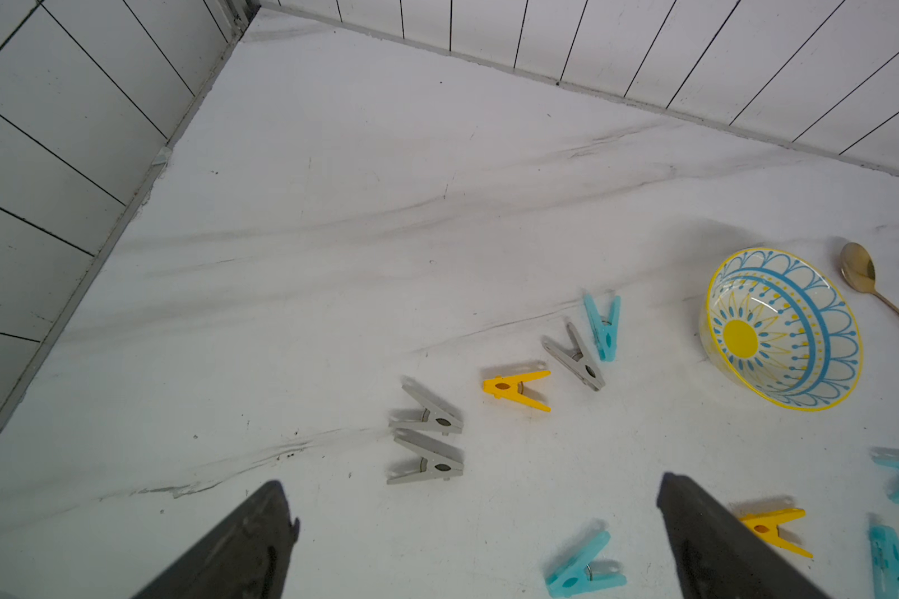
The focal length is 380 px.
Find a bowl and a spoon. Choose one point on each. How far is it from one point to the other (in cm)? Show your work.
Bowl: at (783, 329), depth ≈ 32.9 cm
Spoon: at (858, 274), depth ≈ 36.5 cm
Difference across the image ≈ 11.4 cm
Depth difference = 36.5 - 32.9 = 3.6 cm
Total distance = √(difference across the image² + depth difference²) = √(11.4² + 3.6²) = 12.0 cm
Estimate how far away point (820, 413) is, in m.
0.32
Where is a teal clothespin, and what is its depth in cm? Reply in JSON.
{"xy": [585, 567], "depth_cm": 26.7}
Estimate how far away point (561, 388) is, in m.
0.31
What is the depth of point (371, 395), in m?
0.30
